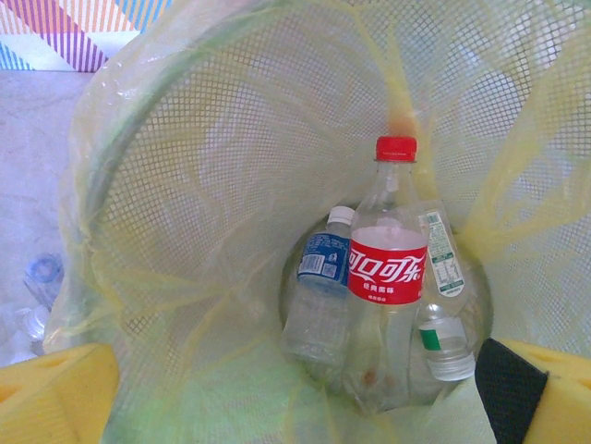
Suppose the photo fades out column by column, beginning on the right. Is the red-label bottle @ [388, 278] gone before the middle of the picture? yes
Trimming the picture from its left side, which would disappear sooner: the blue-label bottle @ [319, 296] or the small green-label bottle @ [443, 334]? the blue-label bottle
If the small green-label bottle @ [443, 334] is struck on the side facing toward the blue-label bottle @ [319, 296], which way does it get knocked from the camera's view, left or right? right
